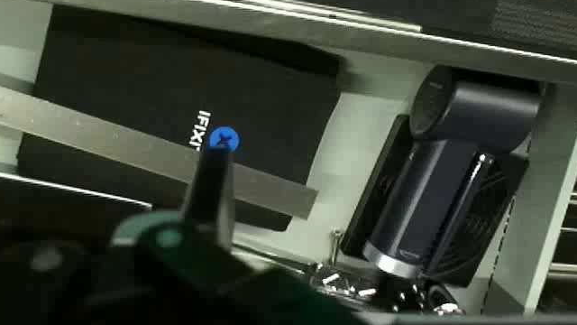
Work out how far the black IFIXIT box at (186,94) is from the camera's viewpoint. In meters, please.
0.473 m from the camera.
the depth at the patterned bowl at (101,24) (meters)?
There isn't a patterned bowl in this view.
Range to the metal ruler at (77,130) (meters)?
0.467 m.
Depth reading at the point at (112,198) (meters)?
Depth: 0.489 m.
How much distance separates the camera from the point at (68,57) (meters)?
I'd estimate 0.452 m.
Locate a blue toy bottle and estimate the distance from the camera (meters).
I'd need a view that shows the blue toy bottle, and this one doesn't.
